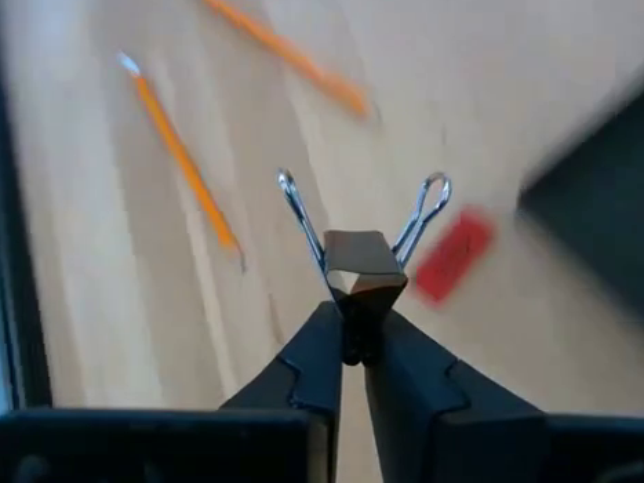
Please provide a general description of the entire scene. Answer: A dark gripper holds a black binder clip with silver wire handles above a light wood-grain surface. Orange pencils and a blurry red rectangular object lie on the surface. A dark object with a straight-edged corner is partly visible at the right, and a dark edge runs along the left side.
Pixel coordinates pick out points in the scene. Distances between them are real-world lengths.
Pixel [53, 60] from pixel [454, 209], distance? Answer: 357 millimetres
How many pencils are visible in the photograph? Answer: Two pencils
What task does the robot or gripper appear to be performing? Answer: Holding a binder clip above a table
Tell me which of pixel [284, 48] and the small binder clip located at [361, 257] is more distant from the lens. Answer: Pixel [284, 48]
